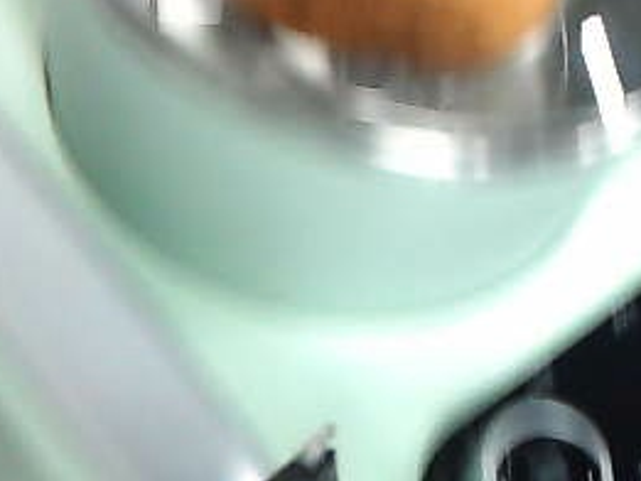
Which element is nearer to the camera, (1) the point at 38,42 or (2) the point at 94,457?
(2) the point at 94,457

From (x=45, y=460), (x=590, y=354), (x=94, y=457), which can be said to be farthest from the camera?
(x=590, y=354)

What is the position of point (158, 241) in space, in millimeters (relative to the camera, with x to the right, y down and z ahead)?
(-37, 0, 271)

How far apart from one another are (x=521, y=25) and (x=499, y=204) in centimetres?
5.2

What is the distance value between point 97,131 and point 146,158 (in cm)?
1.7

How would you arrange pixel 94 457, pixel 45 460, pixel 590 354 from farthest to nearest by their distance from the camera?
1. pixel 590 354
2. pixel 45 460
3. pixel 94 457

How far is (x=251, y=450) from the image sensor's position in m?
0.197

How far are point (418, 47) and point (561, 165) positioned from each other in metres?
0.053

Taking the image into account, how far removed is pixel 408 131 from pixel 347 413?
3.45 inches

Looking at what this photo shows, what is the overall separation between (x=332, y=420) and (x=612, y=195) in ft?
0.362

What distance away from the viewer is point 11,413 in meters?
0.229

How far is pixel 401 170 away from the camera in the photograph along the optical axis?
0.219 m

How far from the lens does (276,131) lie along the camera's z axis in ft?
0.709

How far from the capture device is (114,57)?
0.229m

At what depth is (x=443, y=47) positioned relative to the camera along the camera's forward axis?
26.0 centimetres

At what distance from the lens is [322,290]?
0.867 feet

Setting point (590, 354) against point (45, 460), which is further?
point (590, 354)

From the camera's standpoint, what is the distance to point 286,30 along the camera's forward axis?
0.256 meters

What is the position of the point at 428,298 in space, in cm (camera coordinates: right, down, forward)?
(2.6, 1.4, 27.4)

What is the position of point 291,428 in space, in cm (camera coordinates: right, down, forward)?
(-0.7, 4.4, 26.7)

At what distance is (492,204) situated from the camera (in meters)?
0.237

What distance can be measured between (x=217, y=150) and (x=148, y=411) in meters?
0.059
